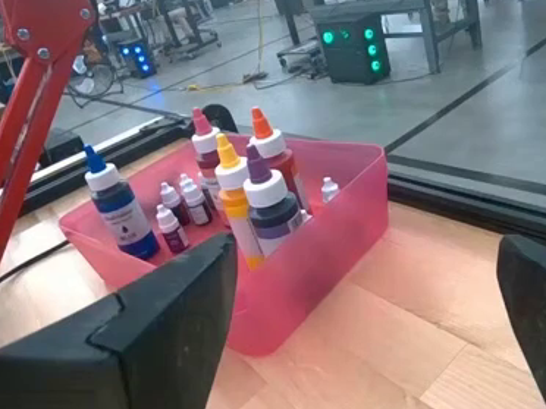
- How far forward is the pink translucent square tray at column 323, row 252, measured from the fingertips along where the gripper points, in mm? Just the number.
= 199
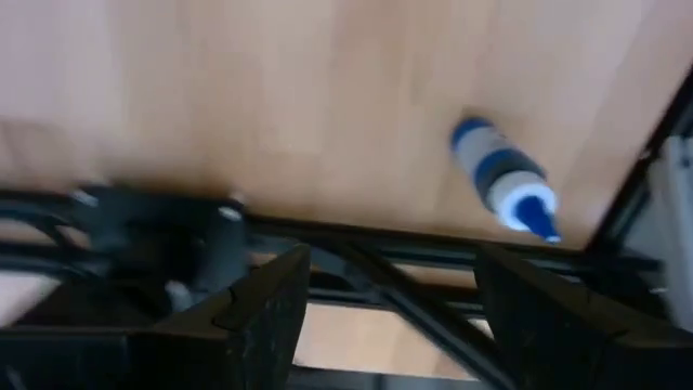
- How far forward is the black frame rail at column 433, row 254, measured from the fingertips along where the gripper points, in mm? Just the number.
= 148
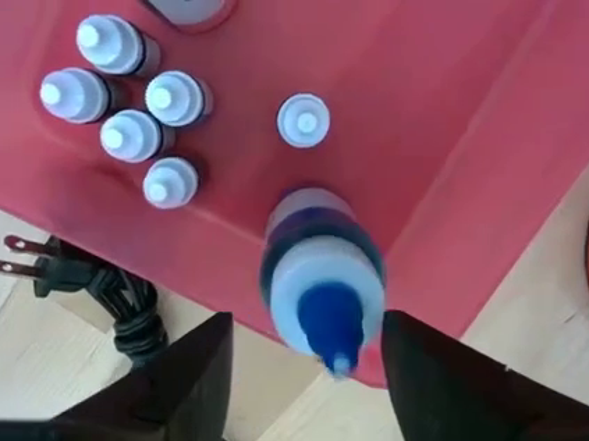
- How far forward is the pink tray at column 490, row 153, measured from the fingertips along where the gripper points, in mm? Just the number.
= 95
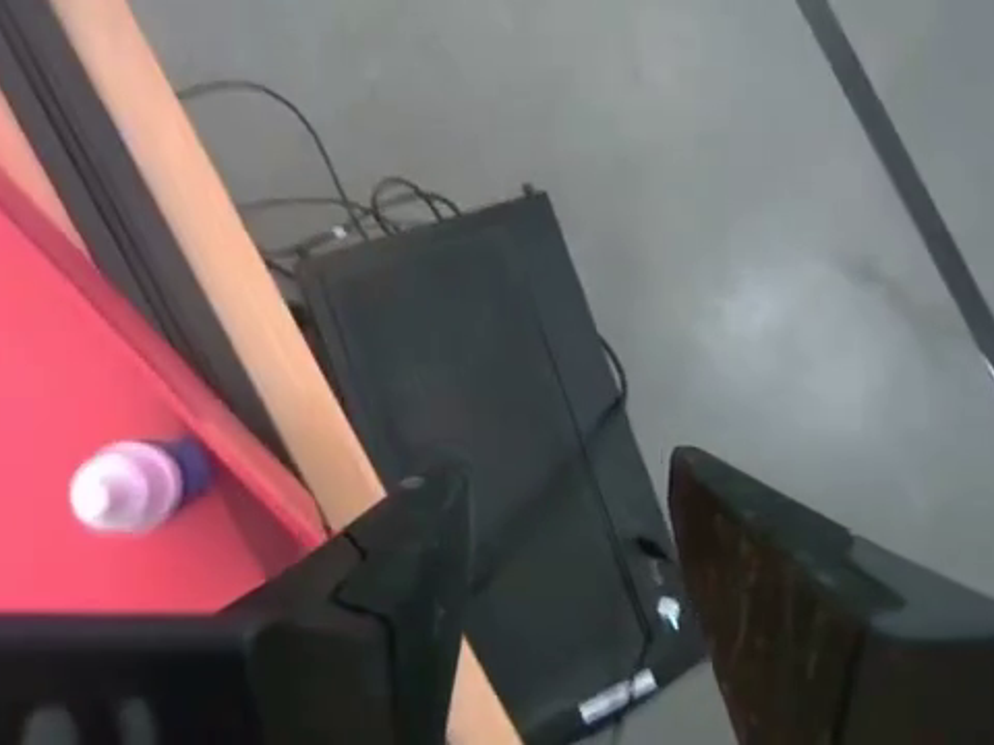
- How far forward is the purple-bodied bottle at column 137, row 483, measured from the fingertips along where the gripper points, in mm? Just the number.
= 48
